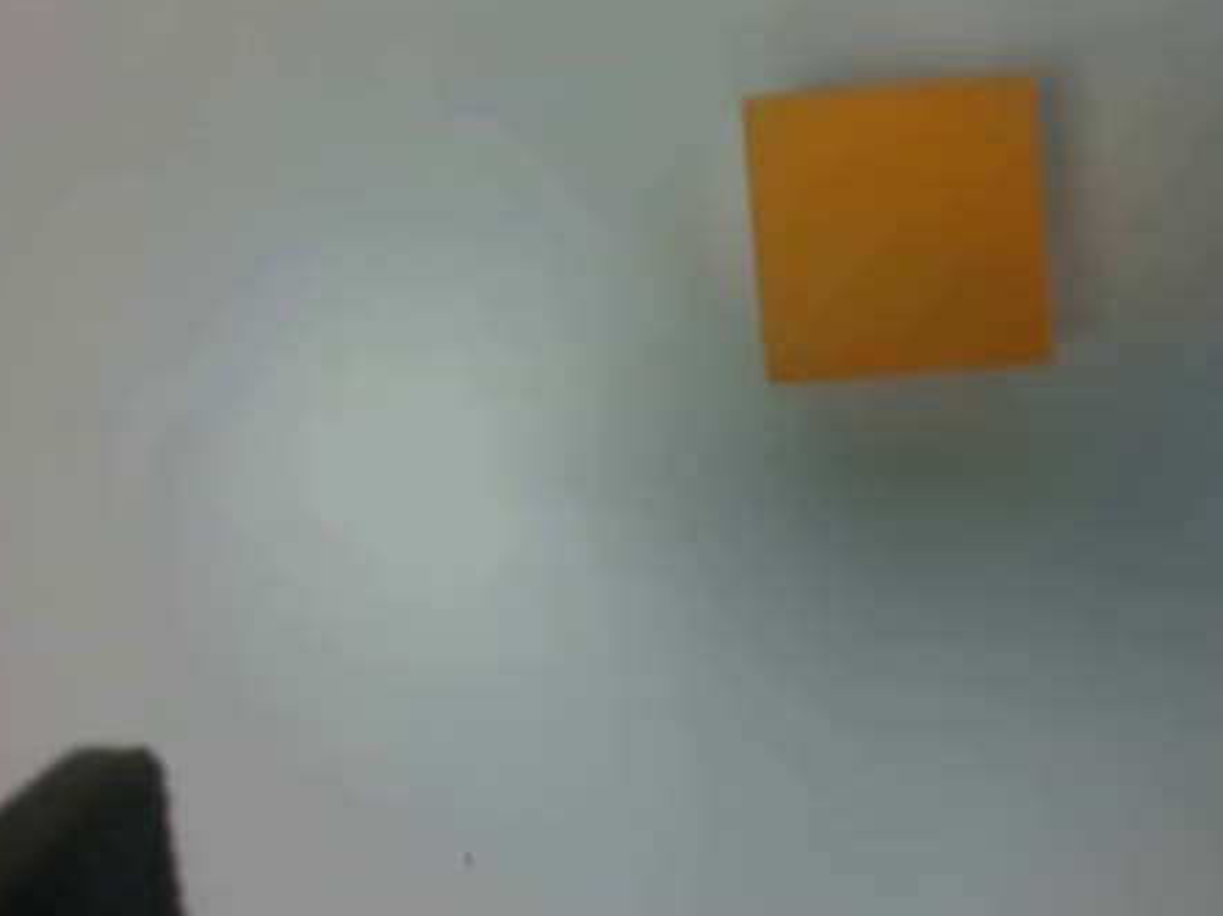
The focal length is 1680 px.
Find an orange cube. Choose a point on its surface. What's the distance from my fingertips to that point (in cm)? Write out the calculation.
Where the fingertips would meet: pixel (716, 810), depth ~ 12.0 cm
Orange cube: pixel (903, 228), depth ~ 23.7 cm
Forward = object depth - fingertip depth = 23.7 - 12.0 = 11.7 cm
Right of the fingertips ~ 2.9 cm
Down from the fingertips ~ -5.3 cm
Straight-line distance = sqrt(forward**2 + right**2 + down**2) = sqrt(11.7**2 + 2.9**2 + (-5.3)**2) = 13.2 cm
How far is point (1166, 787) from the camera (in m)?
0.279
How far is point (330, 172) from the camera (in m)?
0.284
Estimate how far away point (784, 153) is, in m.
0.237
